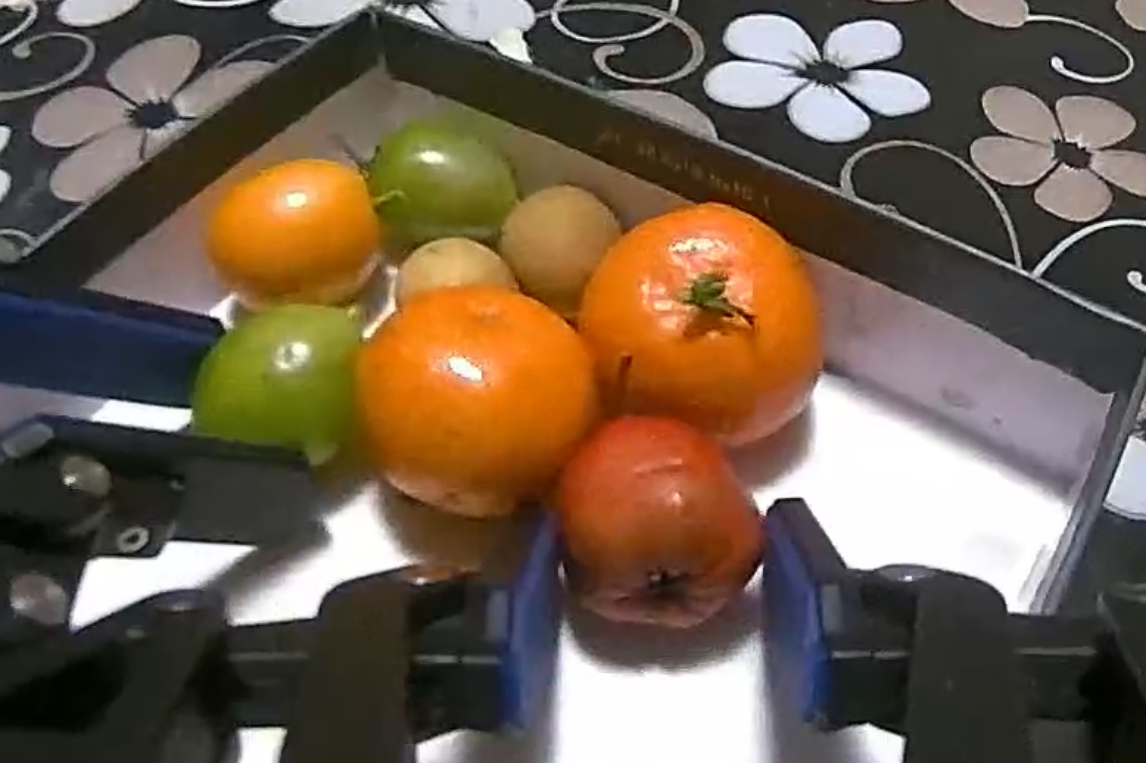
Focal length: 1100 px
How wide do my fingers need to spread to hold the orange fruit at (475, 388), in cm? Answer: 3.7
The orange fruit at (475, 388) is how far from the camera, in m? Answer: 0.164
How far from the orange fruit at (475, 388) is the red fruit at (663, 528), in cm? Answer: 3.7
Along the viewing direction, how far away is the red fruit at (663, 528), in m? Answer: 0.149
